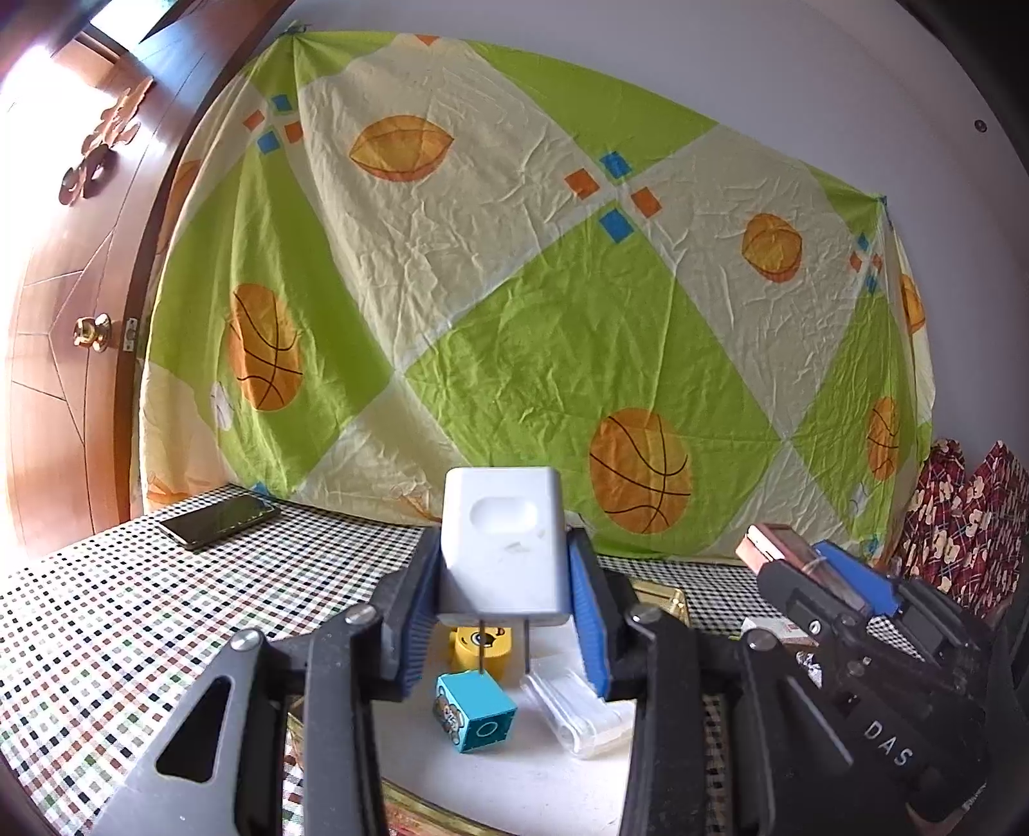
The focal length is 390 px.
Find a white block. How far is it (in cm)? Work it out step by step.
Position in the image: (505, 552)
Edges: (442, 547), (565, 545)
Size in the image = √((565 − 442)² + (547 − 545)²) = 123 px
True size ≈ 3.5 cm
Distance = focal length × true size / size in the image = 390 × 3.5 / 123 = 11.1 cm
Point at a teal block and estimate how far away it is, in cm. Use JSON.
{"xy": [473, 709], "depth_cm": 17.1}
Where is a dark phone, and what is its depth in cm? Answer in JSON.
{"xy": [194, 529], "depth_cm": 32.5}
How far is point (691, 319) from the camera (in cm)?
45.5
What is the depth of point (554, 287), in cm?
44.3
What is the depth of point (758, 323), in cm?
46.0
